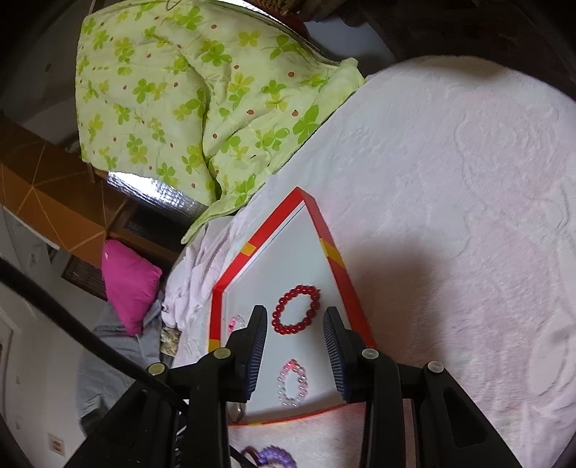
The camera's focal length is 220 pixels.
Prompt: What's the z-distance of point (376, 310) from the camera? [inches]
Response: 6.8 inches.

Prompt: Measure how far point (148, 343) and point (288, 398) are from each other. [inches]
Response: 30.5 inches.

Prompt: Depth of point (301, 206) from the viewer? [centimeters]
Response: 31.3 centimeters.

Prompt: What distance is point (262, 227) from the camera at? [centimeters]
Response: 33.8 centimeters.

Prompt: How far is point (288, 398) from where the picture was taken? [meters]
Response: 0.193 meters.

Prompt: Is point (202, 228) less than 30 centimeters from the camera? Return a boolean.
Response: False

